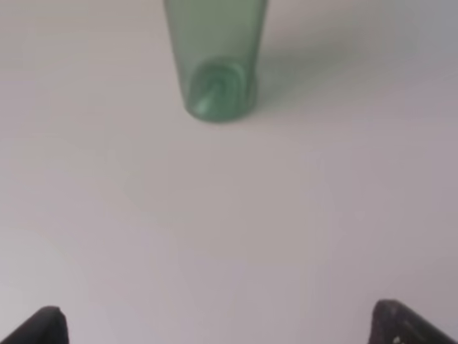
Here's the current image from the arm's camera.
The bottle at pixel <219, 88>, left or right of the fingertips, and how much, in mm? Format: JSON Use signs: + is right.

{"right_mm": 13}

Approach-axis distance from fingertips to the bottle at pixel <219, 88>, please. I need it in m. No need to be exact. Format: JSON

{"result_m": 0.26}

